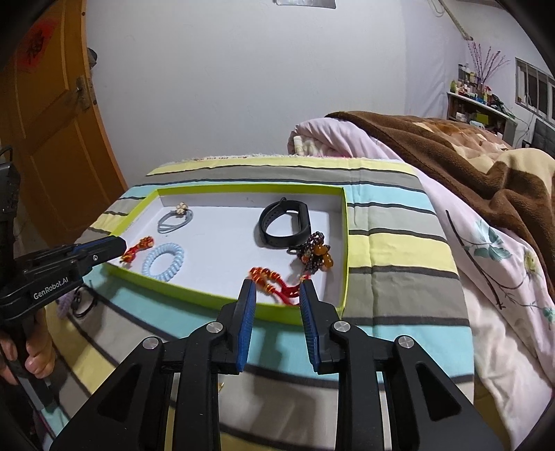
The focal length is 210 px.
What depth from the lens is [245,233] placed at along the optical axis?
0.778ft

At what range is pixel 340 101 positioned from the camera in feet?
3.87

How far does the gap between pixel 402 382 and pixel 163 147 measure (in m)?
1.41

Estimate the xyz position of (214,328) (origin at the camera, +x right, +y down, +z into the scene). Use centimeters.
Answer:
(-2.4, 3.8, 7.7)

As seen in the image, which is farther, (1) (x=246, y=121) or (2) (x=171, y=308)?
(1) (x=246, y=121)

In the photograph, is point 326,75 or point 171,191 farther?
point 326,75

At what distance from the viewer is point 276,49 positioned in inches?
35.06

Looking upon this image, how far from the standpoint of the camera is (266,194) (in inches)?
10.25

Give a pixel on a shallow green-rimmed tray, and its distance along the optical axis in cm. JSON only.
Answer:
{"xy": [250, 189], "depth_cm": 26.3}

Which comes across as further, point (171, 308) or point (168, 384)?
point (171, 308)

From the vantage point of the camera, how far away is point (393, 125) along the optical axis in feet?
1.66

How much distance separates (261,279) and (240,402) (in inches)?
4.04

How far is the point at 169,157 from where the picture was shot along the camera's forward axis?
3.805 feet

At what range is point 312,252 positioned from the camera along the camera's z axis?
6.72 inches

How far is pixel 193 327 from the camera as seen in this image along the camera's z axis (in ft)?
0.52

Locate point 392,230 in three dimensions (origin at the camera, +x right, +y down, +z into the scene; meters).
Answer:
(0.127, -0.003, 0.208)

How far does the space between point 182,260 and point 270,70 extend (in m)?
1.24

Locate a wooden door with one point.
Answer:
[52,139]

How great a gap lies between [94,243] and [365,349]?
0.727 feet
